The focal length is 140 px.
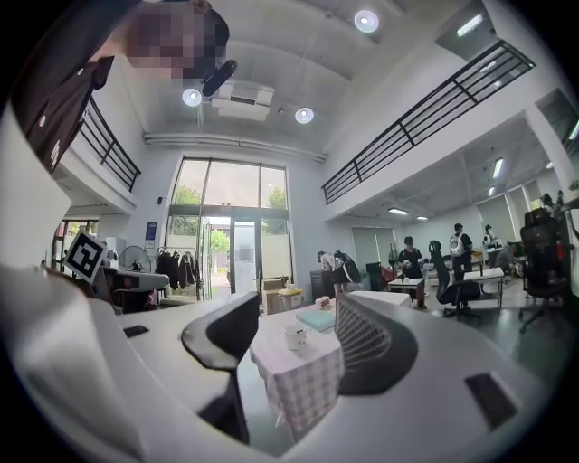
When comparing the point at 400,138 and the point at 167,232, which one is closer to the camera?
the point at 400,138

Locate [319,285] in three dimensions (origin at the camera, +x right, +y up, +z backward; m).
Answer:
(0.639, -1.339, -3.064)

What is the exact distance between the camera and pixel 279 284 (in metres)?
3.244

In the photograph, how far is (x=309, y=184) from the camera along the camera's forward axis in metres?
4.616

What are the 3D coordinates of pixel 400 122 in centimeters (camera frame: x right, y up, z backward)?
(220.9, 219.0, -192.9)

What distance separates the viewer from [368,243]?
5.021 m

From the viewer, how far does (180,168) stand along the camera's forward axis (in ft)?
11.265

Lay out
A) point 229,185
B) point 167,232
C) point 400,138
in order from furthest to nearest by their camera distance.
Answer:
point 229,185 → point 167,232 → point 400,138

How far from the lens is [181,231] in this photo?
123.16 inches

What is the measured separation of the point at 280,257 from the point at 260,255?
0.589 m

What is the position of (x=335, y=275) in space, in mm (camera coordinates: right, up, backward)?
(799, -878, -2439)

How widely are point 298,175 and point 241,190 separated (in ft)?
6.514

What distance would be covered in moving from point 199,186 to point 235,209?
1407mm

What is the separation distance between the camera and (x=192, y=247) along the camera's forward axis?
3.136m

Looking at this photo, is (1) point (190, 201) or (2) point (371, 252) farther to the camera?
(2) point (371, 252)

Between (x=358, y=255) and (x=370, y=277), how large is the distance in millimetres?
885

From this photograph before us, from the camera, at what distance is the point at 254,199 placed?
13.510 ft

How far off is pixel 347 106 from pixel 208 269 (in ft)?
20.979

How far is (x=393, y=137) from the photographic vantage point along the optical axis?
2.211 m

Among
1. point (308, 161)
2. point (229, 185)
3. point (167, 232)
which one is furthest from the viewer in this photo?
point (308, 161)

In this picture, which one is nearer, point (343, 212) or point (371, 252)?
point (343, 212)

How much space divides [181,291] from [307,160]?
5.892 meters

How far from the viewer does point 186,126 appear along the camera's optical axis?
326.6 cm
